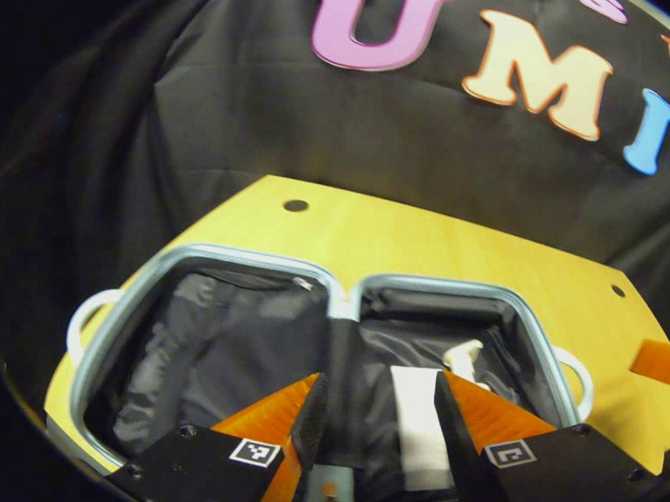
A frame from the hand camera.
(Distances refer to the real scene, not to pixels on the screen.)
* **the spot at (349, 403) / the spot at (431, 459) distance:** 10 cm
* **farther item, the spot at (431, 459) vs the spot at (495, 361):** the spot at (495, 361)
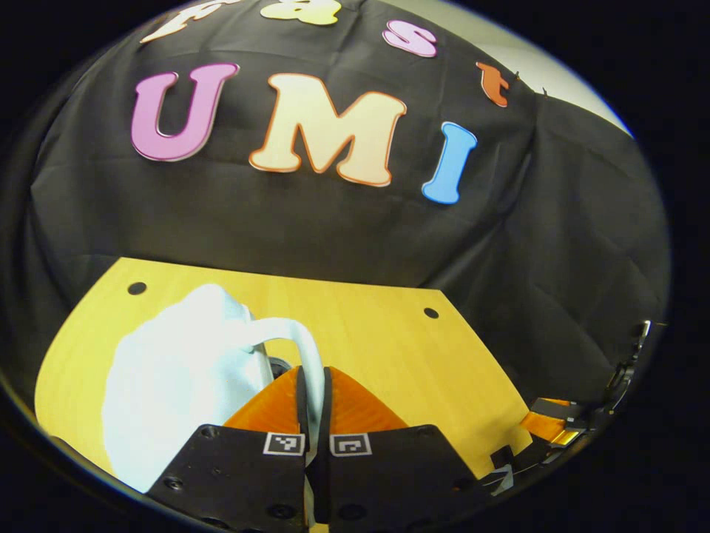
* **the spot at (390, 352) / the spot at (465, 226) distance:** 53 cm
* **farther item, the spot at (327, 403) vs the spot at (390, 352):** the spot at (390, 352)
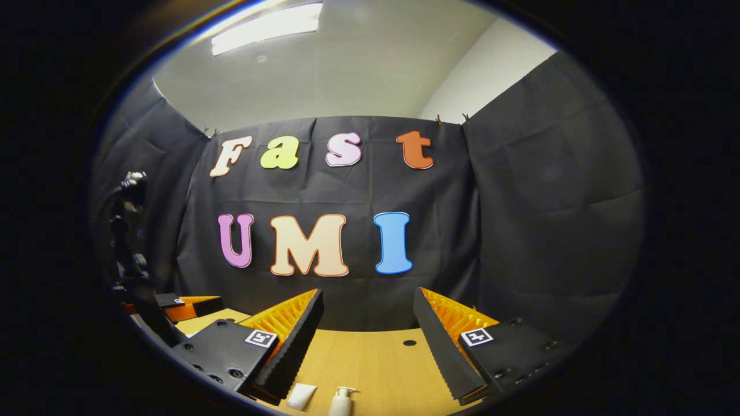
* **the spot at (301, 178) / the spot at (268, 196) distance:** 22 cm
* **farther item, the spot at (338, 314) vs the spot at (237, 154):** the spot at (237, 154)
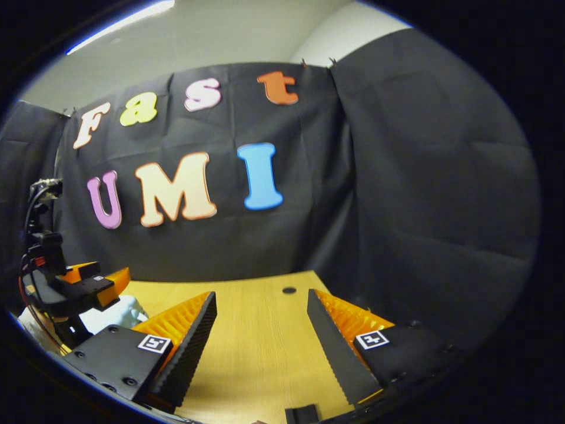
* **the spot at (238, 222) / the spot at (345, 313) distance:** 77 cm
